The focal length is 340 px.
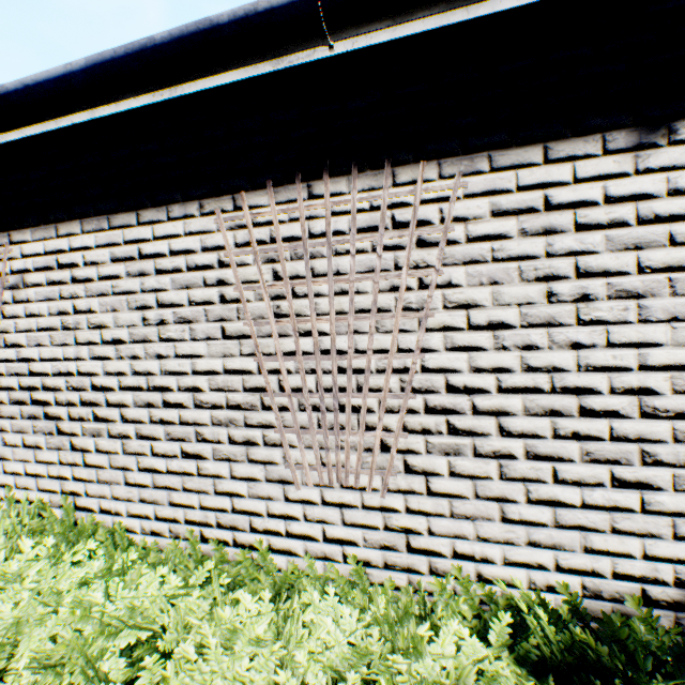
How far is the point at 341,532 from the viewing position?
210 centimetres

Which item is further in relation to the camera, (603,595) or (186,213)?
(186,213)

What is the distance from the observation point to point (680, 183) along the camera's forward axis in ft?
5.23

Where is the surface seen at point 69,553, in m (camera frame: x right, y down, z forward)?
(-1.70, 1.31, 2.12)

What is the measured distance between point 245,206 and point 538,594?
8.54ft

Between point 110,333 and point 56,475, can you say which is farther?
point 56,475

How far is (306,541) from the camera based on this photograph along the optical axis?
216 cm

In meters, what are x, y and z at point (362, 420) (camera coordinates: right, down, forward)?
(0.12, 0.45, 2.01)

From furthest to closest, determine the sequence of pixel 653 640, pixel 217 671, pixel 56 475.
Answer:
pixel 56 475 → pixel 217 671 → pixel 653 640

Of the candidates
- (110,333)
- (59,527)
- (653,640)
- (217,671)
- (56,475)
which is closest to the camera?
(653,640)

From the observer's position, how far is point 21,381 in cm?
277

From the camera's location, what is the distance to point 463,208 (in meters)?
1.84

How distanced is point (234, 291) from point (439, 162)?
143 centimetres

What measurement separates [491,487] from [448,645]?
0.74 meters

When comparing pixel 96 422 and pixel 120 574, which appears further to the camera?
pixel 96 422

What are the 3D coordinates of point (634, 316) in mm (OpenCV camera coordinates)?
(1413, -127, 1659)

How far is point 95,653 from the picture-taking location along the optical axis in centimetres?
170

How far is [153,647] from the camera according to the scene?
166cm

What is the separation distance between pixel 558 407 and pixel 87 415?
3.17 meters

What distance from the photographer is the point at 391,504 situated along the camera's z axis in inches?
79.1

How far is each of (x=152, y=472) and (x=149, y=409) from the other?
457 mm

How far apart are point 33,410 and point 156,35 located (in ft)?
9.17

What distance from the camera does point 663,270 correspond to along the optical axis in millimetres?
1622
